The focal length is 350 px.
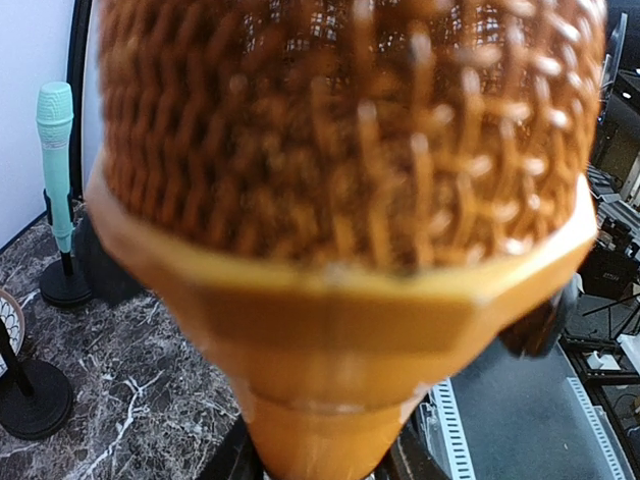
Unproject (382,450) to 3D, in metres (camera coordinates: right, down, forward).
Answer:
(0.014, 0.045, 0.065)

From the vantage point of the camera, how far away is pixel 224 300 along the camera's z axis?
47 mm

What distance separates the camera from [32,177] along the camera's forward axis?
1.785ft

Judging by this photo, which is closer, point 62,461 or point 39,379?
point 62,461

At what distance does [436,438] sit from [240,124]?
51.1 centimetres

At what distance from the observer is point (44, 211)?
0.61 metres

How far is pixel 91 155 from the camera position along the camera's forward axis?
0.69 metres

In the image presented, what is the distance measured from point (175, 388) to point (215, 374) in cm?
5.9

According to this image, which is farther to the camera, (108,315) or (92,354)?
(108,315)

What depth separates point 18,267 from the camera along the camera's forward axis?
17.66 inches

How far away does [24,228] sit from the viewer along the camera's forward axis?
1.772ft

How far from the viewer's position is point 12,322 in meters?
0.34

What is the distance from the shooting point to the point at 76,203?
657 mm

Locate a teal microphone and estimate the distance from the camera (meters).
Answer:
(56, 147), 0.302 meters

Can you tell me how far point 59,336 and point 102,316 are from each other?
76 millimetres

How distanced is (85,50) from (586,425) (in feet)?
4.21

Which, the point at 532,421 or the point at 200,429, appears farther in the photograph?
the point at 532,421

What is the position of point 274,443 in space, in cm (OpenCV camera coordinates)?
(-0.9, 4.0, 6.1)
